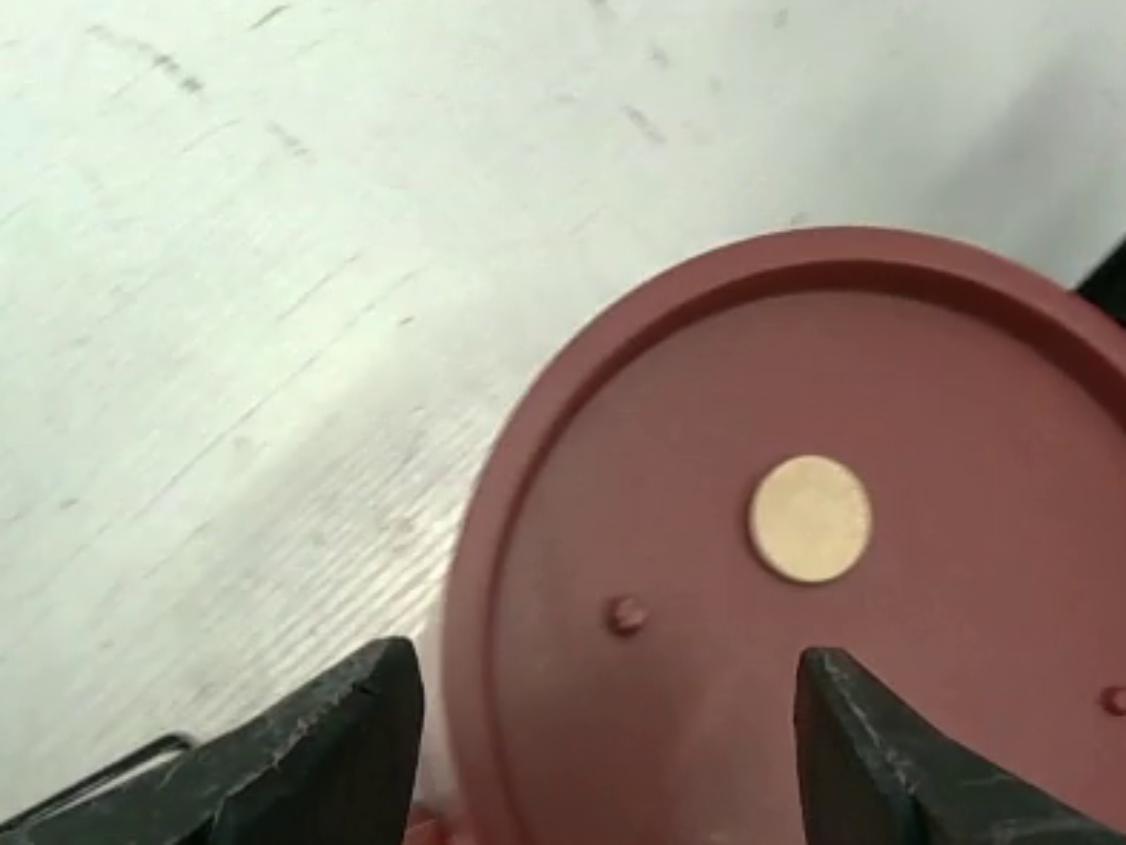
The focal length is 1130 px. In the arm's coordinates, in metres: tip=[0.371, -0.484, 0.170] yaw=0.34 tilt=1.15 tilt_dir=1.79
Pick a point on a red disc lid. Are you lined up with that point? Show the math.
Red disc lid: at (1038, 525)
Where the gripper would land if lowered straight down: (573, 687)
Gap right in the picture ≈ 0.080 m
Gap up in the picture ≈ 0.031 m
Picture right, in the arm's axes = (cos(yaw), sin(yaw)) = (cos(0.34), sin(0.34)) = (0.943, 0.333)
Picture up, in the arm's axes = (-sin(yaw), cos(yaw)) = (-0.333, 0.943)
Move = gap right × picture right + gap up × picture up = 0.080 × (0.943, 0.333) + 0.031 × (-0.333, 0.943) = (0.065, 0.056) m
Goal = tip + move = (0.371, -0.484) + (0.065, 0.056) = (0.436, -0.428) m
Length of the move = √(0.065² + 0.056²) = 0.086 m
Lined up (within 0.02 m)? 0.086 ≥ 0.02, so no
